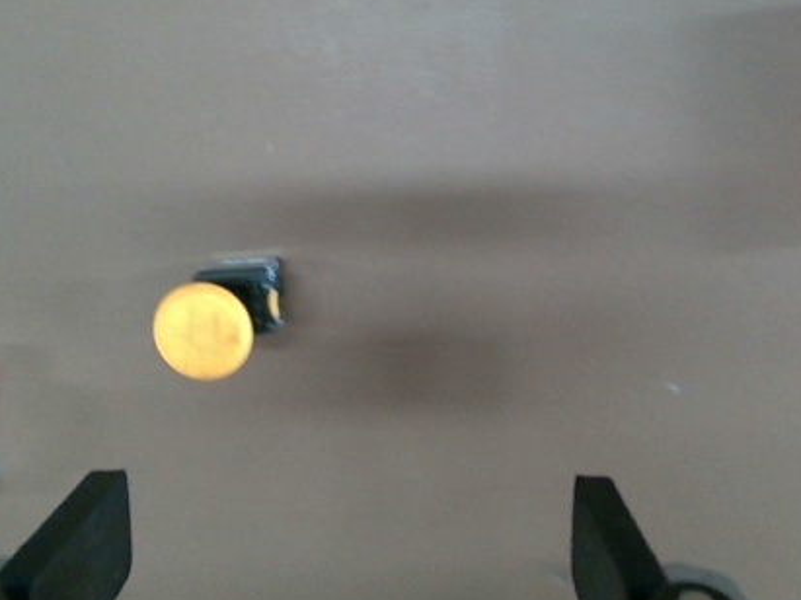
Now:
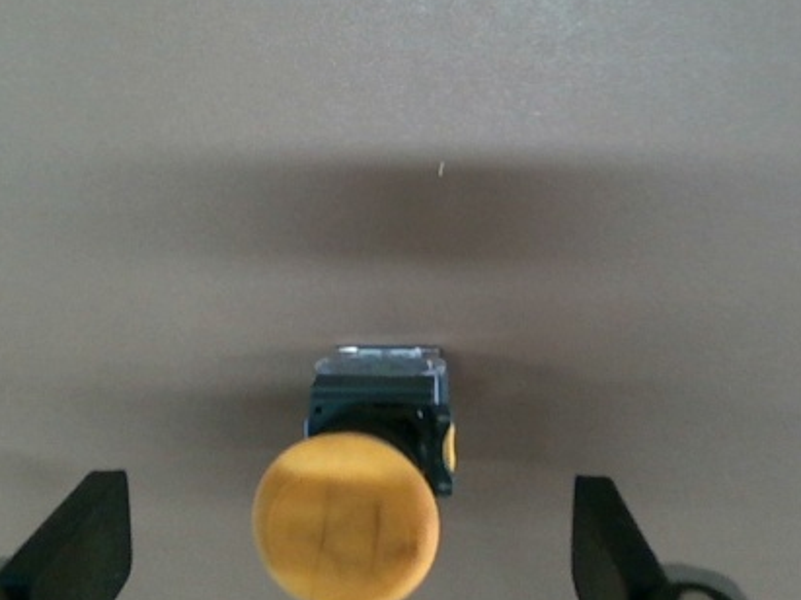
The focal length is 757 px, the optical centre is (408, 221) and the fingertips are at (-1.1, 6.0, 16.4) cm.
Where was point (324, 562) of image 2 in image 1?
[191, 348]
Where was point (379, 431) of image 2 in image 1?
[223, 286]
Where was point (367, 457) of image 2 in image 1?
[211, 293]
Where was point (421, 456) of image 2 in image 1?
[252, 307]
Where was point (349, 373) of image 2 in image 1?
[217, 269]
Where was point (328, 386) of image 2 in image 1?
[203, 274]
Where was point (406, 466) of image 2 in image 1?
[234, 300]
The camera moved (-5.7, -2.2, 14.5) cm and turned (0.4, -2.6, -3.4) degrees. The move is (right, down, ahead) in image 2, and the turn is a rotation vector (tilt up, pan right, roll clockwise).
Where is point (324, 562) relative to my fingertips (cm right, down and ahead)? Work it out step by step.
In image 1: (191, 348)
Lens distortion: small
Without the rotation = (191, 348) rotated by (-0.4, 2.6, 3.4) degrees = (220, 340)
Shift in y = 340 - 562 = -222 px
Pixels from centre = 340 - 221 = 119 px
Depth = (focal length · move down - pixels from centre · move ahead) / shift = (757 · (-2.2) - 119 · 14.5) / (-222) = (-1665.4 - 1725.5) / (-222) = -3390.9 / (-222) = 15.3 cm
Right of the camera = (x - centre x) · depth / focal length = (324 - 408) · 15.3 / 757 = -1.7 cm
Down from the camera = (y - centre y) · depth / focal length = (562 - 221) · 15.3 / 757 = 6.9 cm
From the fingertips = (right, down, depth) - fingertips = (-1.7, 6.9, 15.3) - (-1.1, 6.0, 16.4) = (-0.6, 0.9, -1.1) cm
Between the fingers? yes
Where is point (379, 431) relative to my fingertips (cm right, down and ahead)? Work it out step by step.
In image 1: (223, 286)
Lens distortion: small
Without the rotation = (223, 286) rotated by (-0.4, 2.6, 3.4) degrees = (255, 281)
Shift in y = 281 - 431 = -150 px
Pixels from centre = 281 - 221 = 60 px
Depth = (focal length · move down - pixels from centre · move ahead) / shift = (757 · (-2.2) - 60 · 14.5) / (-150) = (-1665.4 - 870) / (-150) = -2535.4 / (-150) = 16.9 cm
Right of the camera = (x - centre x) · depth / focal length = (379 - 408) · 16.9 / 757 = -0.6 cm
Down from the camera = (y - centre y) · depth / focal length = (431 - 221) · 16.9 / 757 = 4.7 cm
From the fingertips = (right, down, depth) - fingertips = (-0.6, 4.7, 16.9) - (-1.1, 6.0, 16.4) = (0.5, -1.3, 0.5) cm
Between the fingers? maybe
